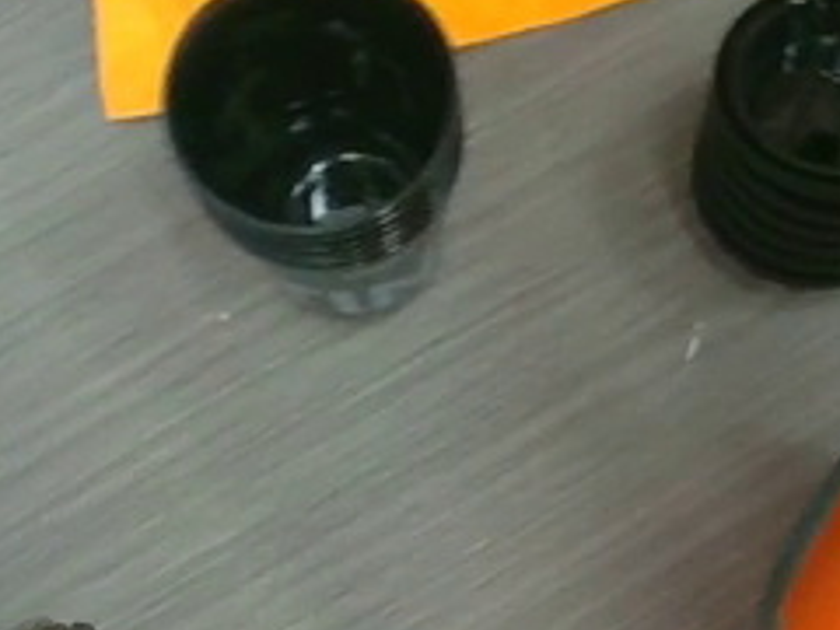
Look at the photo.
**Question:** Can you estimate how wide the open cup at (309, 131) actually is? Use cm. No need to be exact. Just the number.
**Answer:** 9

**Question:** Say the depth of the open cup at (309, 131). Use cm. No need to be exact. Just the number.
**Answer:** 47

